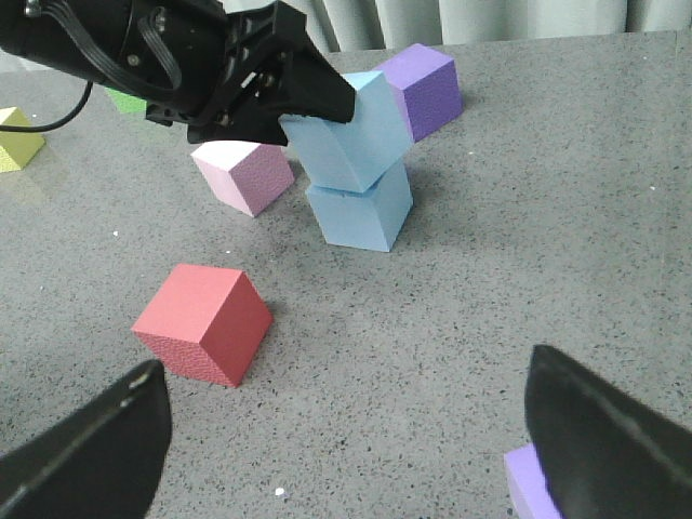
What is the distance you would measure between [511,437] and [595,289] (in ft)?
0.390

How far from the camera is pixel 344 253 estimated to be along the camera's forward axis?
446mm

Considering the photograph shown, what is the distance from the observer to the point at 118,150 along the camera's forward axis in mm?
685

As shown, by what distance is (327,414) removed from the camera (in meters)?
0.349

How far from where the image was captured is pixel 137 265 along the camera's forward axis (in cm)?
51.4

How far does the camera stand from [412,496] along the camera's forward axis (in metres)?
0.300

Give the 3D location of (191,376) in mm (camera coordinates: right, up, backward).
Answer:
(-112, -96, -396)

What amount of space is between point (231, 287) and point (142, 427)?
0.889 feet

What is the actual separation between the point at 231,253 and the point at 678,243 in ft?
1.150

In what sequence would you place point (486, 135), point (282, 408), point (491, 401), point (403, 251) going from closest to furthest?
1. point (491, 401)
2. point (282, 408)
3. point (403, 251)
4. point (486, 135)

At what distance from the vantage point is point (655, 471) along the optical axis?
0.072m

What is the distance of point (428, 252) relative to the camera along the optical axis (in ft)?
1.380

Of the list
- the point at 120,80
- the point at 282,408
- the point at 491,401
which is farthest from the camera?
the point at 282,408

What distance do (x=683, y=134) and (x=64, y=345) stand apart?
54.5 cm

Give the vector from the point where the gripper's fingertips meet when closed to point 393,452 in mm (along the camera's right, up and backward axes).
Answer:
(27, -91, -204)

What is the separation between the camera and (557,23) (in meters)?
0.587

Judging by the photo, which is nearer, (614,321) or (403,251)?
(614,321)

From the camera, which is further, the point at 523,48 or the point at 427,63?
the point at 523,48

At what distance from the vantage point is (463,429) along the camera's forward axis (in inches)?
12.50

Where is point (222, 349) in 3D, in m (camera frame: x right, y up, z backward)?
(-0.082, -0.070, -0.364)

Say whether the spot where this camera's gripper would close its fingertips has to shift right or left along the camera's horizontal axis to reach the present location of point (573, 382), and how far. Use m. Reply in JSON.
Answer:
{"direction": "right", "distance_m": 0.038}

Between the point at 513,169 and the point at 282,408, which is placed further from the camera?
the point at 513,169

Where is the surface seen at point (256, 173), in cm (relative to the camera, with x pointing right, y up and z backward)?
(-8.0, 6.8, -49.5)

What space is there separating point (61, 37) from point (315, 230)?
0.262 m

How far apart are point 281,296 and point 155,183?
0.265 m

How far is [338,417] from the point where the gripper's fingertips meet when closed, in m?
0.242

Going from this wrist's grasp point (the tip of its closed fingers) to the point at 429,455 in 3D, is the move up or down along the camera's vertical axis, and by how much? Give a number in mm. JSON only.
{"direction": "down", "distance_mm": 90}
